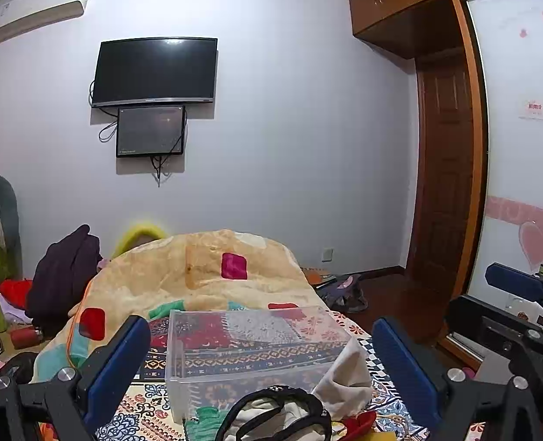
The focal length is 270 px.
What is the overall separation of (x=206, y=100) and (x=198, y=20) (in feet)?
2.070

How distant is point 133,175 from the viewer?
141.2 cm

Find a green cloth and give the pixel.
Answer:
(205, 429)

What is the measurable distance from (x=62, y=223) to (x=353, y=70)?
7.583ft

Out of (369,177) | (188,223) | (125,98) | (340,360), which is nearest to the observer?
(340,360)

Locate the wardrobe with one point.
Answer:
(535, 135)

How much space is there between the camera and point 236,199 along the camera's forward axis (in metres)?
1.666

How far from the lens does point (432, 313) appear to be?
1.611m

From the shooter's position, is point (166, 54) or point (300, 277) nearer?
point (300, 277)

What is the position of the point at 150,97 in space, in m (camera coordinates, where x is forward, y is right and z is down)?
(1.286, -0.674, -0.711)

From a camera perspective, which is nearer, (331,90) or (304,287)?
(304,287)

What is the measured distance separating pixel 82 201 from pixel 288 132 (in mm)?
1378

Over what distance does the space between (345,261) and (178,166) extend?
1438 millimetres

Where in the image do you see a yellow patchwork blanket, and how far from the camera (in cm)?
(196, 274), 76.8 cm

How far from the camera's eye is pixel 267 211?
175.6cm

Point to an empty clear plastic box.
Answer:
(252, 352)

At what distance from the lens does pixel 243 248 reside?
2.915 feet

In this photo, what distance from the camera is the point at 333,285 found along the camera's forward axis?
154.9 centimetres

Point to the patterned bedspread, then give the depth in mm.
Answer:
(157, 434), 210 mm

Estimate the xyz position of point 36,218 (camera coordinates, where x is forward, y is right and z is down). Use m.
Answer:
(1.200, -1.475, -0.051)

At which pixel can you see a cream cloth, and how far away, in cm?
[344, 378], 24.9 cm

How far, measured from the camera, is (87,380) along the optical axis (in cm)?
5.5

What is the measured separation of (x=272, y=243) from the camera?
1000 mm
